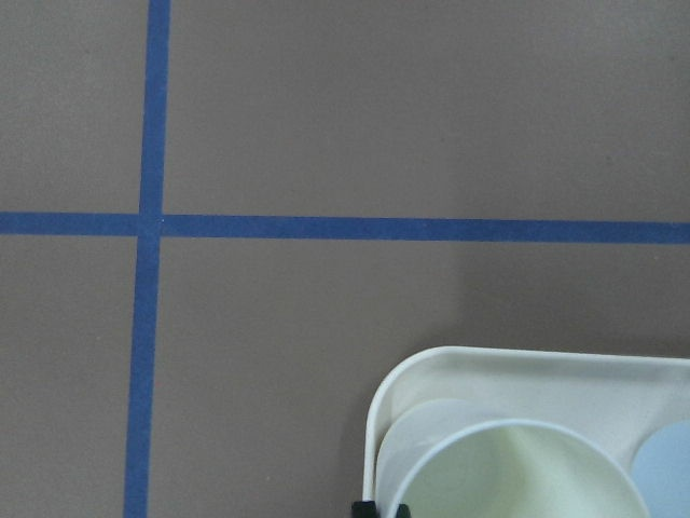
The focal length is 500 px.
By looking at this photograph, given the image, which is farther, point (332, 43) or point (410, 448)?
point (332, 43)

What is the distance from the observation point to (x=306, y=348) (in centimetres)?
21.6

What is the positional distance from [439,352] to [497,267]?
0.156 feet

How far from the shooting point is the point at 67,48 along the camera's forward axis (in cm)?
22.5

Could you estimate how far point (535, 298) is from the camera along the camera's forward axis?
22.0cm

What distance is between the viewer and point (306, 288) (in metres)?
0.218

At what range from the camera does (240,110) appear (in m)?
0.224

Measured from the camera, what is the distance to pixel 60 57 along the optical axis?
224 millimetres

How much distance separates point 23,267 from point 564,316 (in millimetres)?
236

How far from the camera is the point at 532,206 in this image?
8.79 inches

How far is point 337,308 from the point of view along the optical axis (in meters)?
0.218

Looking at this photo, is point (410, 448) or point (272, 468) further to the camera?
point (272, 468)

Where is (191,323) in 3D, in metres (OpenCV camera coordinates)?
(-0.066, 0.026, 0.216)

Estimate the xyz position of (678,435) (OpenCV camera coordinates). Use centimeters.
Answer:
(14.2, 7.4, 21.2)

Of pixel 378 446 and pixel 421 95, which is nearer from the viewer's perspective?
pixel 378 446

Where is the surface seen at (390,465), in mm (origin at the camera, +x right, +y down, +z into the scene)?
(17, 77, 190)

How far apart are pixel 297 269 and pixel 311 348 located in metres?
0.035

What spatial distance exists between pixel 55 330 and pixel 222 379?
0.245ft

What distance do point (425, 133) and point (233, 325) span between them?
12.0cm

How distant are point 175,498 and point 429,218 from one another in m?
0.161

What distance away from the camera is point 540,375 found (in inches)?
8.37
